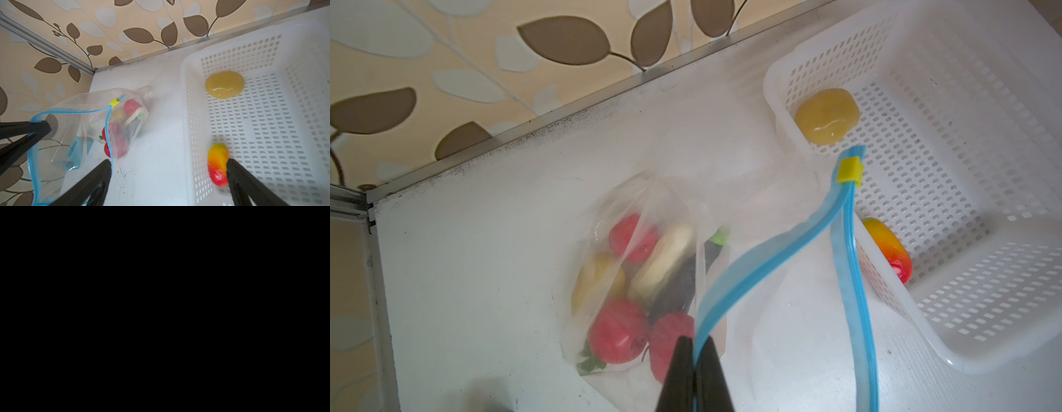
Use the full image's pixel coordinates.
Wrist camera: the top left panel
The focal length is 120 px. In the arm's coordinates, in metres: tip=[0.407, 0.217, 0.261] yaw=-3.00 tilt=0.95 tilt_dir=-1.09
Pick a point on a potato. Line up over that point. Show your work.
Potato: pixel (224, 84)
Where the gripper would land: (204, 157)
Offset right in the picture ~ 0.070 m
Offset up in the picture ~ 0.156 m
Picture right, in the arm's axes = (cos(yaw), sin(yaw)) = (cos(-3.00), sin(-3.00)) = (-0.990, -0.141)
Picture up, in the arm's axes = (-sin(yaw), cos(yaw)) = (0.141, -0.990)
Move = offset right * picture right + offset up * picture up = 0.070 * (-0.990, -0.141) + 0.156 * (0.141, -0.990) = (-0.047, -0.164) m
New position = tip + move = (0.407, 0.217) + (-0.047, -0.164) = (0.360, 0.053) m
Length of the move = sqrt((-0.047)**2 + (-0.164)**2) = 0.171 m
Lined up already (within 0.02 m)? 0.171 >= 0.02, so no
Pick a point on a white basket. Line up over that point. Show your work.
White basket: pixel (240, 60)
Where the gripper would land: (204, 157)
Offset right in the picture ~ 0.115 m
Offset up in the picture ~ 0.208 m
Picture right, in the arm's axes = (cos(yaw), sin(yaw)) = (cos(-3.00), sin(-3.00)) = (-0.990, -0.141)
Picture up, in the arm's axes = (-sin(yaw), cos(yaw)) = (0.141, -0.990)
Move = offset right * picture right + offset up * picture up = 0.115 * (-0.990, -0.141) + 0.208 * (0.141, -0.990) = (-0.085, -0.222) m
New position = tip + move = (0.407, 0.217) + (-0.085, -0.222) = (0.322, -0.005) m
Length of the move = sqrt((-0.085)**2 + (-0.222)**2) = 0.238 m
Lined up already (within 0.02 m)? 0.238 >= 0.02, so no
